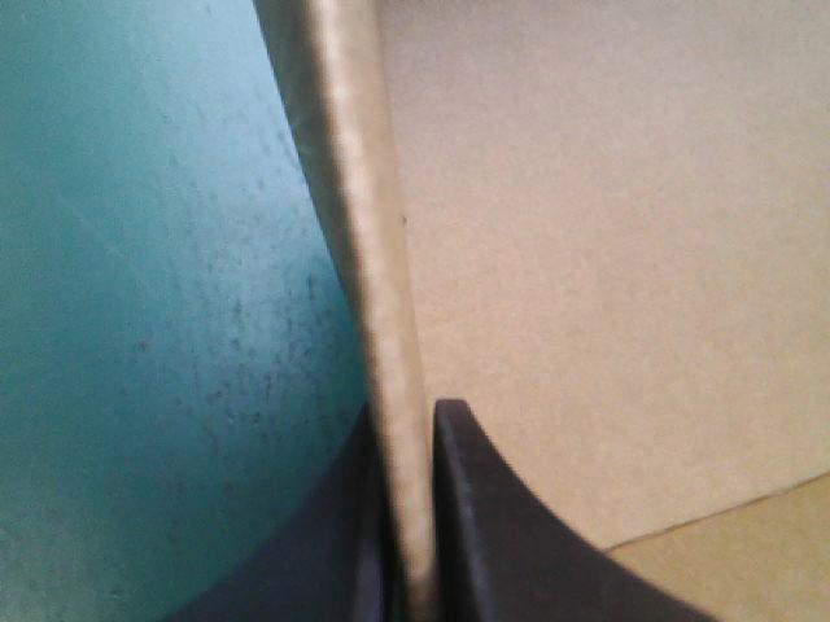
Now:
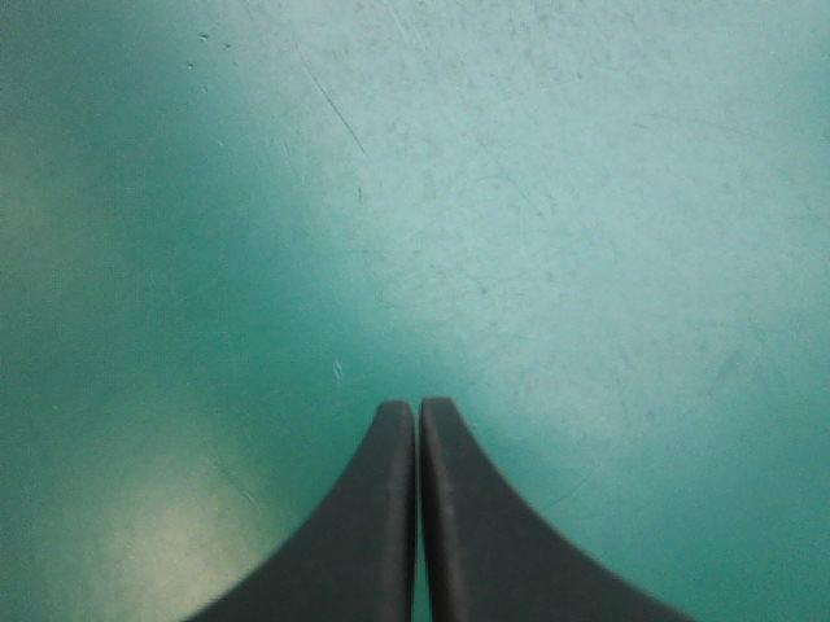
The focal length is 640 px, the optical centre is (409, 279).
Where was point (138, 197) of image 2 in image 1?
out of view
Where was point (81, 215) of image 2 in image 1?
out of view
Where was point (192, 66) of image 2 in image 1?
out of view
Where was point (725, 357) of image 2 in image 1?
out of view
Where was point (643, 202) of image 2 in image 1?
out of view
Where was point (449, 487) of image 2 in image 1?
on the gripper
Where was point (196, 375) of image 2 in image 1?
out of view
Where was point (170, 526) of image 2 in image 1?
out of view
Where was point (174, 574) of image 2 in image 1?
out of view
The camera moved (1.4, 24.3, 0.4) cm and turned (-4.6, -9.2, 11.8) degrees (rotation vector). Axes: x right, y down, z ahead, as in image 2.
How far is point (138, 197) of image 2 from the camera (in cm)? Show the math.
Match in image 1: out of view, so can't triangulate
Depth by eye ≈ 25.2 cm
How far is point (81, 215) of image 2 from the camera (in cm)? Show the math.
Match in image 1: out of view, so can't triangulate
Depth by eye ≈ 25.2 cm
